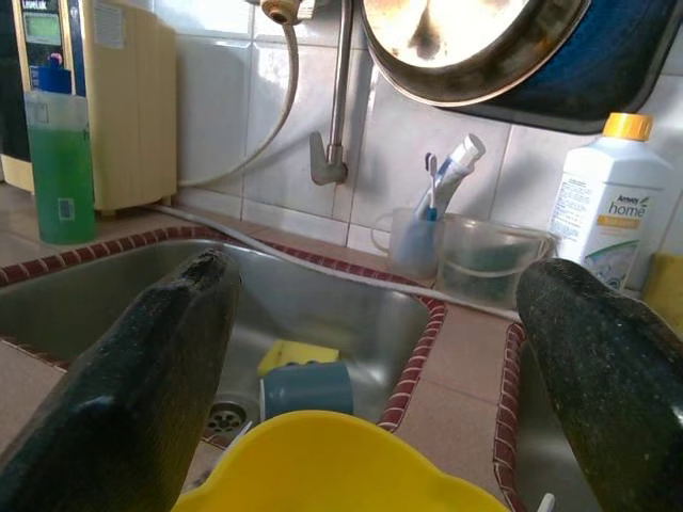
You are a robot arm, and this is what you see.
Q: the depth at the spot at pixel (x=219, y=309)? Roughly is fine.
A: 8cm
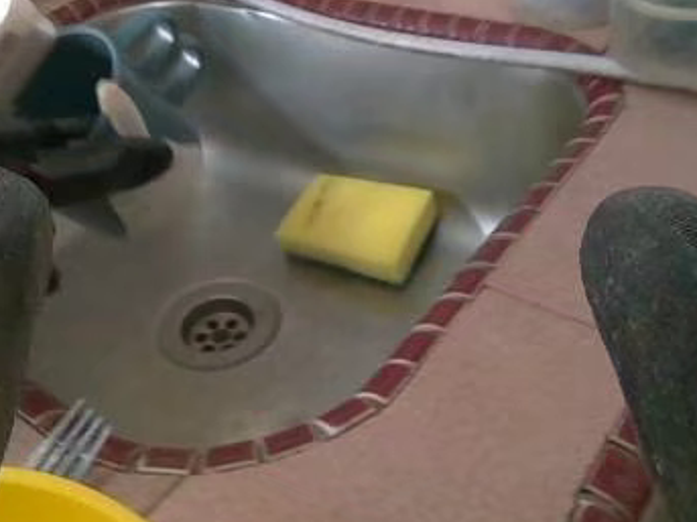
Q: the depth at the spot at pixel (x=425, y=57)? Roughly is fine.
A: 50cm
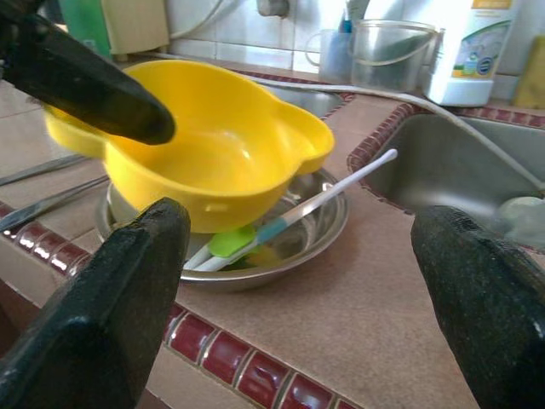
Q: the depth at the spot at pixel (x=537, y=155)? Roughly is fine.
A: 46cm
